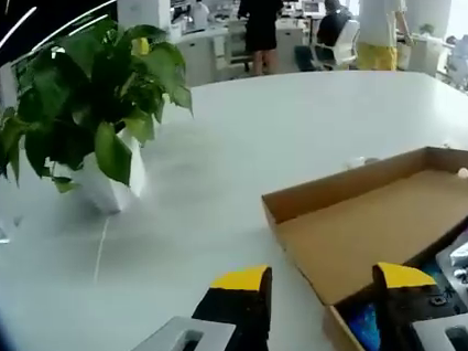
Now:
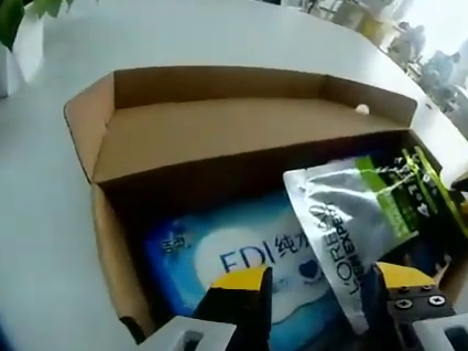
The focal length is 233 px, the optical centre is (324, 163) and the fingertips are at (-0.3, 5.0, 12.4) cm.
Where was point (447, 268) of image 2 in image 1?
out of view
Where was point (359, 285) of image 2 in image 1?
out of view
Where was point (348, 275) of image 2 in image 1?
out of view
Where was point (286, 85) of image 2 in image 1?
[398, 168]
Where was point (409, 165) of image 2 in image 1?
out of view
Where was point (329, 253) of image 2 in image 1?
out of view
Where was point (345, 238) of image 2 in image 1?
out of view
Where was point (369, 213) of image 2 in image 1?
out of view
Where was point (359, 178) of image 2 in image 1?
out of view
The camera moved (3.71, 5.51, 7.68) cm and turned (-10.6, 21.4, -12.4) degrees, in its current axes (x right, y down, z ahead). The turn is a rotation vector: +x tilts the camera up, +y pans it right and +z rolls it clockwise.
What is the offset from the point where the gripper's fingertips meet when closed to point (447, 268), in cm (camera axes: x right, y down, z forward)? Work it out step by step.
Same point in image 1: out of view, so can't triangulate
Depth by eye: about 17.1 cm
Right of the camera: about 11.0 cm
Down from the camera: about 9.3 cm
From the fingertips = (right, down, depth) - fingertips = (11.0, 9.3, 17.1) - (-0.3, 5.0, 12.4) = (11.3, 4.3, 4.7) cm
Would the fingertips close on that exact spot? no
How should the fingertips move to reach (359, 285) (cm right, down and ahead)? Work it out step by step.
Same point in image 1: out of view, so can't triangulate
Depth by eye: about 13.4 cm
Right of the camera: about 2.2 cm
Down from the camera: about 7.8 cm
From the fingertips = (right, down, depth) - fingertips = (2.2, 7.8, 13.4) - (-0.3, 5.0, 12.4) = (2.5, 2.8, 1.0) cm
Would the fingertips close on that exact spot? no
